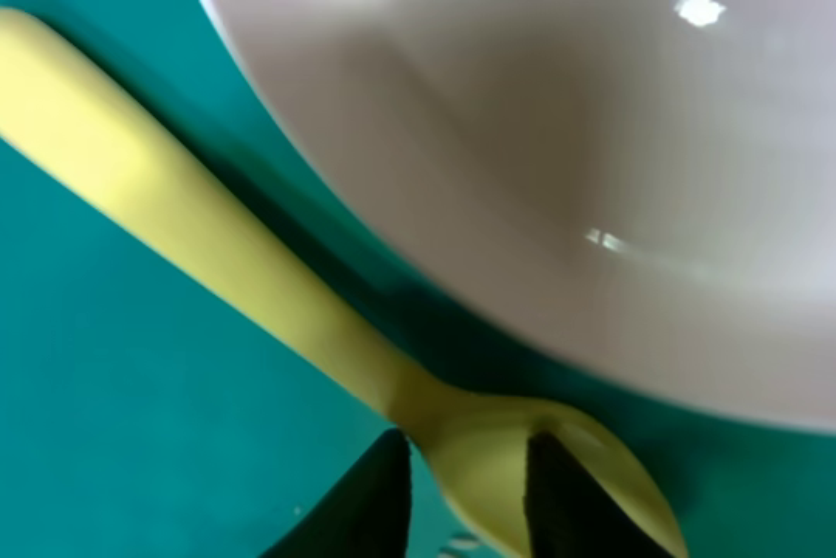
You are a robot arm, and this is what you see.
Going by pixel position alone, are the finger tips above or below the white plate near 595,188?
below

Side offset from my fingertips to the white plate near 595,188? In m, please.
0.021 metres right

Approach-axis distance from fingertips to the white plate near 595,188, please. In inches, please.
around 0.4 inches

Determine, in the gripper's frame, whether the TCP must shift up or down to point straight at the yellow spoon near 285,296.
up

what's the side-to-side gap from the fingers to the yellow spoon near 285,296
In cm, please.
3.4 centimetres left

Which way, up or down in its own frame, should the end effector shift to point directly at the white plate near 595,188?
up

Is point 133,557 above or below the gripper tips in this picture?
below

